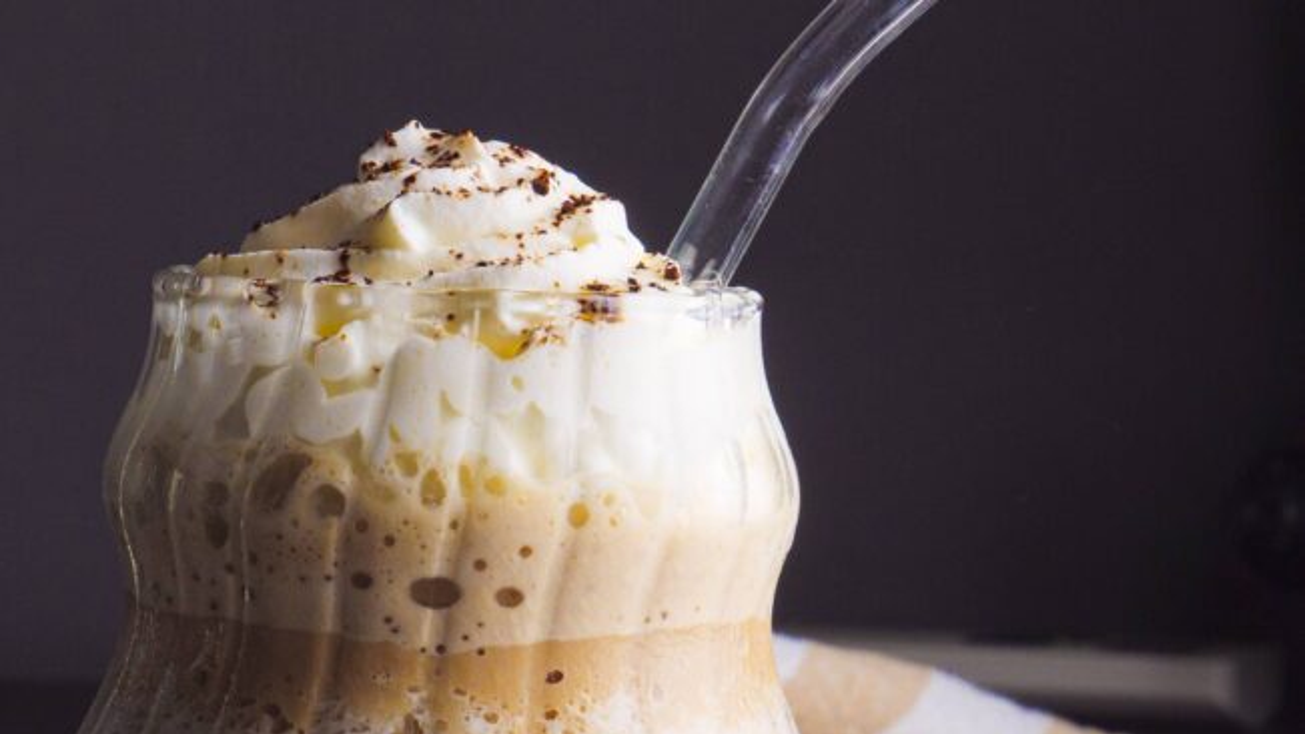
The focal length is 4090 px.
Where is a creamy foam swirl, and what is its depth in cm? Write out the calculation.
Location: (454, 223)
Edge pixels: (209, 255), (674, 263)
Size in the image = √((674 − 209)² + (263 − 255)²) = 465 px
True size ≈ 5.3 cm
Depth = focal length × true size / size in the image = 4090 × 5.3 / 465 = 46.6 cm
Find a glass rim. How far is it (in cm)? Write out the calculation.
Location: (646, 293)
Edge pixels: (153, 281), (760, 299)
Size in the image = √((760 − 153)² + (299 − 281)²) = 607 px
True size ≈ 6.8 cm
Depth = focal length × true size / size in the image = 4090 × 6.8 / 607 = 45.8 cm
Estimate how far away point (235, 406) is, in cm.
45.2
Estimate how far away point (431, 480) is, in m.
0.442
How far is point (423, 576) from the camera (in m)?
0.444
